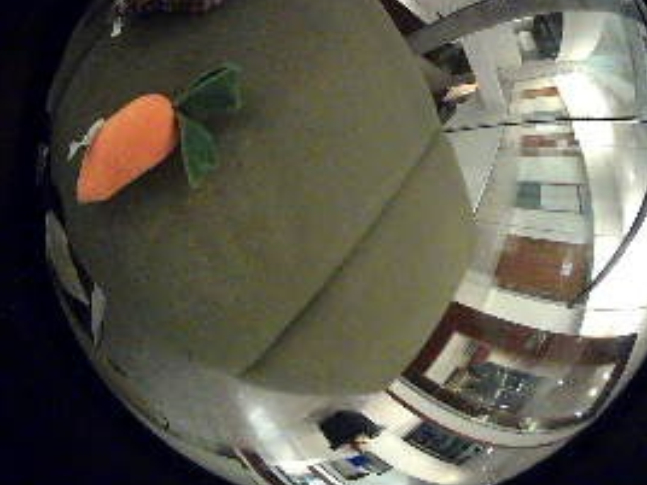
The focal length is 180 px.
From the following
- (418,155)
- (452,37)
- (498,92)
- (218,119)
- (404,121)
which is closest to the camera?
(218,119)

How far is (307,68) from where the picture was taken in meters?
0.169

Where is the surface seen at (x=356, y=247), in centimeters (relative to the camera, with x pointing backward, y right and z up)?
(-30.0, 5.2, -0.9)

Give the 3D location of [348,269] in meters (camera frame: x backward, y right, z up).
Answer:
(-0.306, 0.040, -0.045)

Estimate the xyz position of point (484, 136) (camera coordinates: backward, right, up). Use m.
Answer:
(-2.005, 2.896, 1.712)

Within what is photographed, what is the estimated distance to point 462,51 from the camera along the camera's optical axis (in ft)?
7.415

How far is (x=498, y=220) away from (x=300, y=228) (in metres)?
2.618

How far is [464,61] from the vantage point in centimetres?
250.6

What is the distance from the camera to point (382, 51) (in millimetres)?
192

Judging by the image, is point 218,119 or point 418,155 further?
point 418,155

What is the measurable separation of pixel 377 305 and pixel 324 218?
22.8cm

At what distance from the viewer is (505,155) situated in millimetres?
1872

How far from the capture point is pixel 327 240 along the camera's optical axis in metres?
0.271

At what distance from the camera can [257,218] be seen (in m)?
0.219

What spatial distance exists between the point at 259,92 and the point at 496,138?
3701 mm

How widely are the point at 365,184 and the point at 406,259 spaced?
0.663 feet

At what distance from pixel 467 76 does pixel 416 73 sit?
22.314 feet

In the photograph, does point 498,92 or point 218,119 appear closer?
point 218,119

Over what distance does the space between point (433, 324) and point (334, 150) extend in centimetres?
66.1

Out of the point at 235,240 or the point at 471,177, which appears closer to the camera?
the point at 235,240

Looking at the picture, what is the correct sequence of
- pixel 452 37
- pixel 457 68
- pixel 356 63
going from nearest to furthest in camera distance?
pixel 356 63, pixel 452 37, pixel 457 68

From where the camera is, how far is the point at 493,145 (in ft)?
5.772

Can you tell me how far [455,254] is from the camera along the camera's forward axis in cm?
50.5
